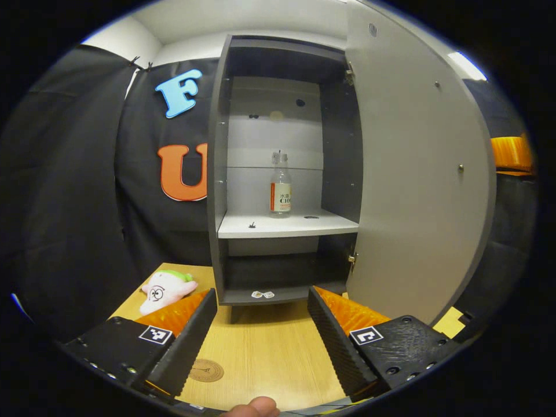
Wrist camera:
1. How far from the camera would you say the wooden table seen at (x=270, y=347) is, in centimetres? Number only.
33.0
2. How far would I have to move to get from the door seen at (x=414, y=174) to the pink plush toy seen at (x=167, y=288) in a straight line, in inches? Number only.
26.9
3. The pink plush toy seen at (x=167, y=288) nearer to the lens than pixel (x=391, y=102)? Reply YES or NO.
NO
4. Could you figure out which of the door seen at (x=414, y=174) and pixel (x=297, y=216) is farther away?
pixel (x=297, y=216)
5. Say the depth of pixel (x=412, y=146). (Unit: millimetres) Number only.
249
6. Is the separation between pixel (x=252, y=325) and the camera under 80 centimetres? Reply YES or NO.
YES
